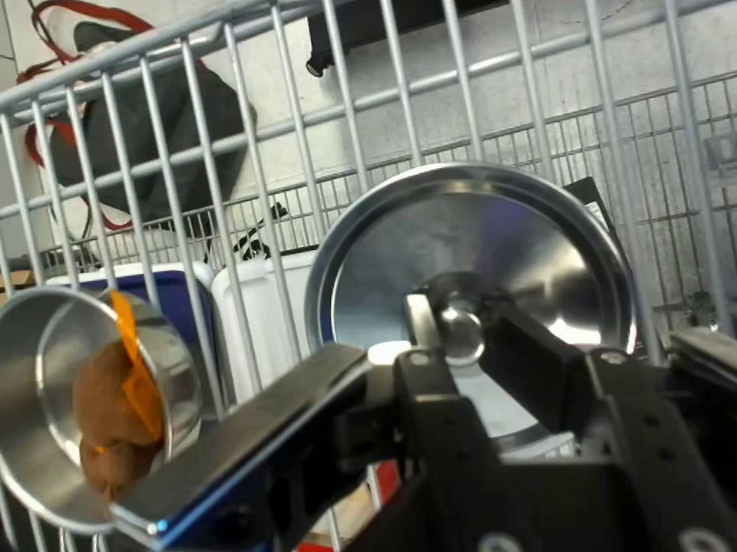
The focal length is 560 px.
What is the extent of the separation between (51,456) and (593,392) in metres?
0.229

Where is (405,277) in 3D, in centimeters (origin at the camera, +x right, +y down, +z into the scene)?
(1.3, 0.0, 19.1)

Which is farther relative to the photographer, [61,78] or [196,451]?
[61,78]

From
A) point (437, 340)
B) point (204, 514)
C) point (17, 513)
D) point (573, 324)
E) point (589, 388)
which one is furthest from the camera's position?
point (17, 513)

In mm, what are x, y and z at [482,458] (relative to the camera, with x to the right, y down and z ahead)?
(18, 29, 89)

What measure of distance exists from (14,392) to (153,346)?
0.088 metres

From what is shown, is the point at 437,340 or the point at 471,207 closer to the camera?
the point at 437,340

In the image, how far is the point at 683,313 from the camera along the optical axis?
2.255 feet

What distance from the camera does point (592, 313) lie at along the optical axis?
181mm

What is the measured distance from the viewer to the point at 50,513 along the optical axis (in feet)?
0.739

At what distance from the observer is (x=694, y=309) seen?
67.5 centimetres

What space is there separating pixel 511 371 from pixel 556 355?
2.4cm

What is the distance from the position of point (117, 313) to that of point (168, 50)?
4.22 inches

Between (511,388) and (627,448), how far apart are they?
5.9 cm

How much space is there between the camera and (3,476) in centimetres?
23.0

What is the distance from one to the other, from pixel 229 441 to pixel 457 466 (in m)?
0.039

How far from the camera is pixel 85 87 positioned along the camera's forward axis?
0.238 meters

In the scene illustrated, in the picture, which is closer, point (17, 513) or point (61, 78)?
point (61, 78)

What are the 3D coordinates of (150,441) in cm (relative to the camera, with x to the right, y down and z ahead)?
(-7.8, 6.0, 20.3)

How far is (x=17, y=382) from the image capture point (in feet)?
0.799

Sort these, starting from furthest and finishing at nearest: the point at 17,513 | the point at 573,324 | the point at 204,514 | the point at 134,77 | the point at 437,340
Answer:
1. the point at 17,513
2. the point at 134,77
3. the point at 573,324
4. the point at 437,340
5. the point at 204,514

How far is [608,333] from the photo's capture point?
7.04 inches

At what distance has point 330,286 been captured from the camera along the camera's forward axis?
0.638ft
